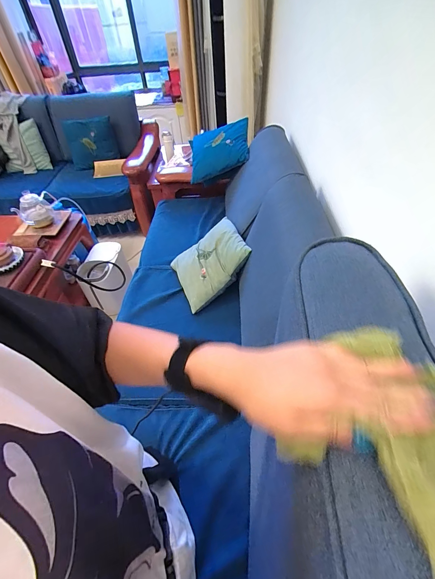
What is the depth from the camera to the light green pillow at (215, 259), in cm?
124.0
